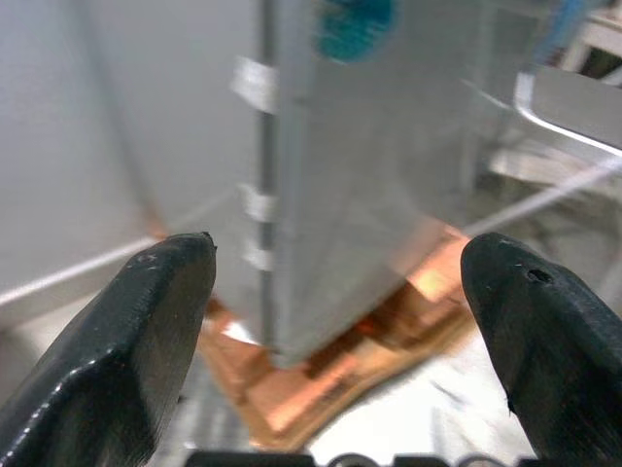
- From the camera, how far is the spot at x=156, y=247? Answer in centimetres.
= 8.1
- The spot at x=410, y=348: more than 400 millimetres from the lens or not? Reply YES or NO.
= YES
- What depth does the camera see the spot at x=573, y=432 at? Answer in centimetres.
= 6.3
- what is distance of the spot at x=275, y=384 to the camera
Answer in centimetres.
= 71.5
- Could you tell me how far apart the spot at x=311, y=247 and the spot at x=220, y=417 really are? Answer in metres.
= 0.492
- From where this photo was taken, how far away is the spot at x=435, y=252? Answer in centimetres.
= 80.8
